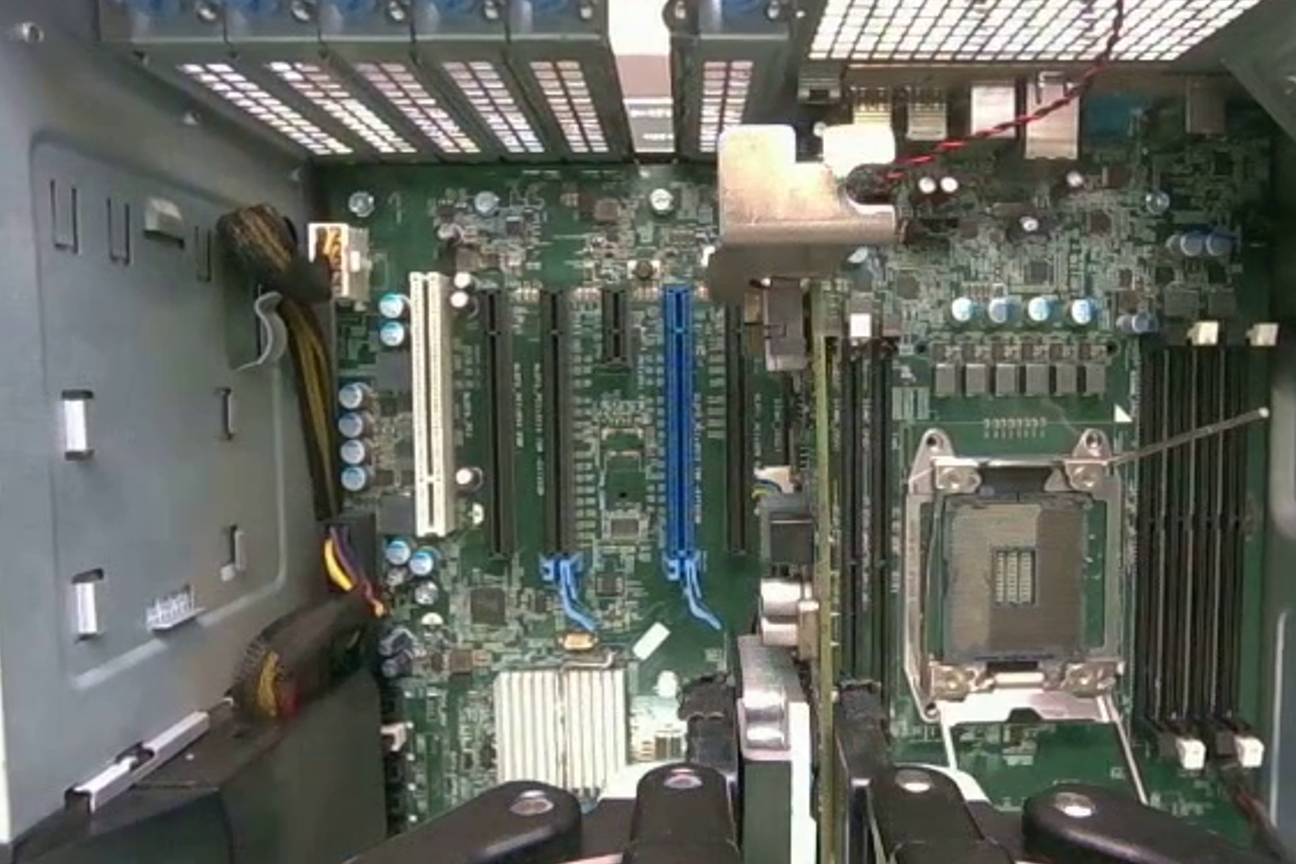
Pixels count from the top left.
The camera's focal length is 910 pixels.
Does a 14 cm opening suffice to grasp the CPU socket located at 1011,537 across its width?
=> yes
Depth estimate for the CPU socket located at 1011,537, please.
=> 31.3 cm
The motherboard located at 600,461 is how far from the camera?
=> 30.9 cm
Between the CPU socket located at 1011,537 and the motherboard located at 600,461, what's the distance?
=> 14.3 cm
